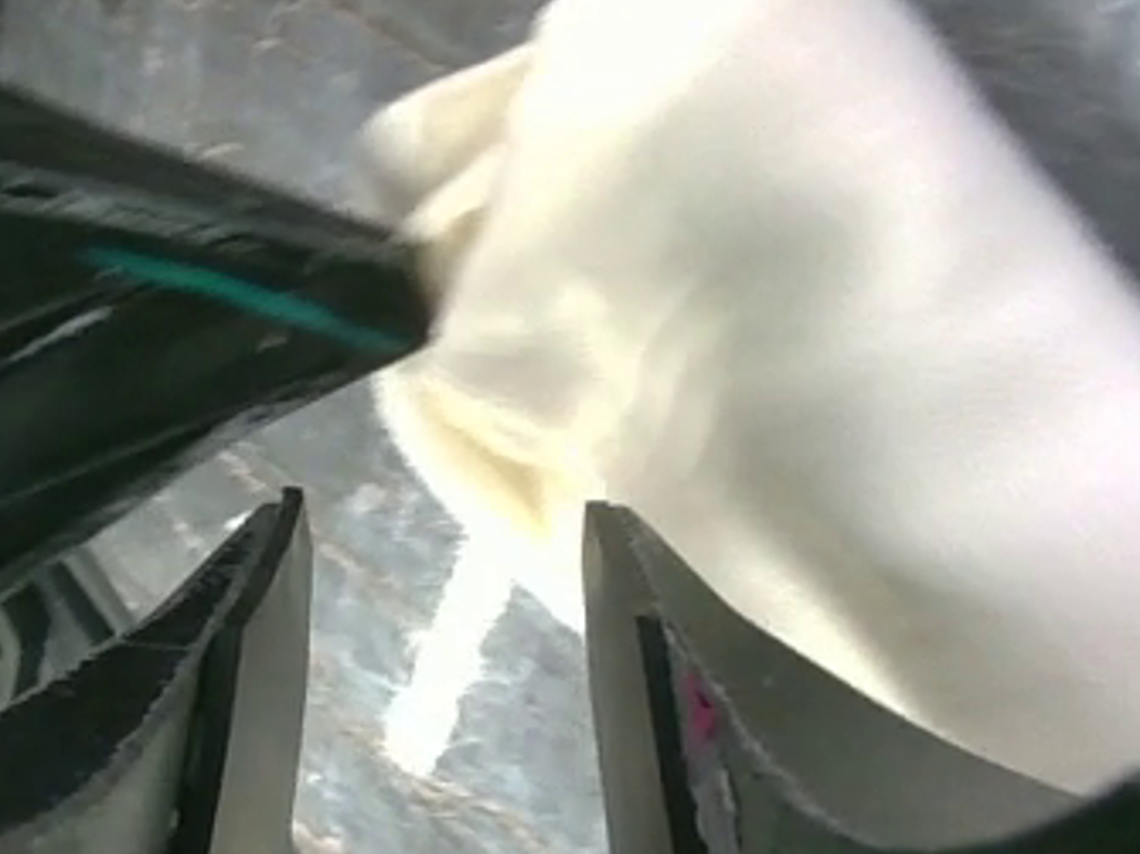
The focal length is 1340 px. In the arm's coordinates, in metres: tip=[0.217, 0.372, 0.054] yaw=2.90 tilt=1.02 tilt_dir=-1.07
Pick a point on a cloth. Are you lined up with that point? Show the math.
Cloth: pixel (777, 304)
Spot straight below the gripper: (582, 496)
Gap right in the image ≈ 0.027 m
Gap up in the image ≈ 0.026 m
Image right, in the arm's axes = (cos(yaw), sin(yaw)) = (cos(2.90), sin(2.90)) = (-0.971, 0.239)
Image up, in the arm's axes = (-sin(yaw), cos(yaw)) = (-0.239, -0.971)
Move = gap right × image right + gap up × image up = 0.027 × (-0.971, 0.239) + 0.026 × (-0.239, -0.971) = (-0.032, -0.019) m
Goal = tip + move = (0.217, 0.372) + (-0.032, -0.019) = (0.185, 0.353) m
Distance to move = √((-0.032)² + (-0.019)²) = 0.037 m
Lined up (within 0.02 m)? 0.037 ≥ 0.02, so no
